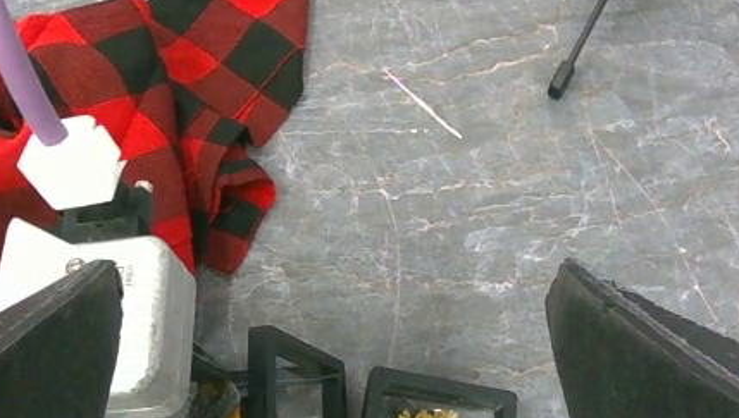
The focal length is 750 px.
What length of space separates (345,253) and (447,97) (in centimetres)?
11.9

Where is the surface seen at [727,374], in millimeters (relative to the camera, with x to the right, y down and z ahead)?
(42, 19, 89)

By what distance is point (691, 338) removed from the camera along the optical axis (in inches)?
4.04

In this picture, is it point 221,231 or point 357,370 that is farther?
point 221,231

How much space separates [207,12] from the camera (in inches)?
19.06

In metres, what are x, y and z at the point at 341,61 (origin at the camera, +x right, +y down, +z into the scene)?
(-0.018, -0.094, 0.471)

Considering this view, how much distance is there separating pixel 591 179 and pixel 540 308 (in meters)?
0.084

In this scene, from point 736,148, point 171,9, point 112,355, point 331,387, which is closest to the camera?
point 112,355

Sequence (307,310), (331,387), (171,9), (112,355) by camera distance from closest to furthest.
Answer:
(112,355) < (331,387) < (307,310) < (171,9)

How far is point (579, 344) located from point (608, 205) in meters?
0.300

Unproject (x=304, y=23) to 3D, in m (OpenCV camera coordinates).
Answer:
(-0.042, -0.120, 0.476)

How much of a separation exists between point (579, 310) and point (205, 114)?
32.5 cm

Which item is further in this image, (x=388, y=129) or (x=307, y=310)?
(x=388, y=129)

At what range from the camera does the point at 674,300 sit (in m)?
0.389

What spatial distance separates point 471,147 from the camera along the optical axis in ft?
1.433

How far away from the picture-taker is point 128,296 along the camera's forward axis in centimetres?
18.1

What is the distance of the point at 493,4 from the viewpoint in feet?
1.595

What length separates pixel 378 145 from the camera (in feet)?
1.444

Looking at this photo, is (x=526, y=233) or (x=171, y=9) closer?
(x=526, y=233)

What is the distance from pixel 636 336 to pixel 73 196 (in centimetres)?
13.9

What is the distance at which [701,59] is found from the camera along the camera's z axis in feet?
1.499

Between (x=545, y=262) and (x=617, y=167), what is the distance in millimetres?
74

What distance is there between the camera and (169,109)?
0.408m
